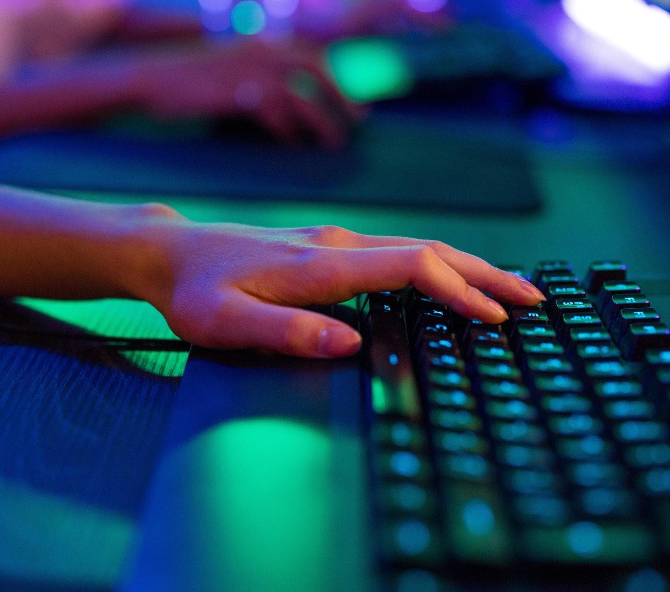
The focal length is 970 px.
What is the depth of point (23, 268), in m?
0.405
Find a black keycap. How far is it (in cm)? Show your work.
Position in the image: (589, 543)
Edges: (520, 544), (654, 542)
Apparent span = sqrt((654 - 520)^2 + (544 - 542)^2) = 134 px
Actual span ≈ 3.9 cm
Depth = focal length * actual span / apparent span = 970 * 3.9 / 134 = 28.2 cm
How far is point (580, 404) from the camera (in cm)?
31.9
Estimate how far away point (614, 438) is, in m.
0.308
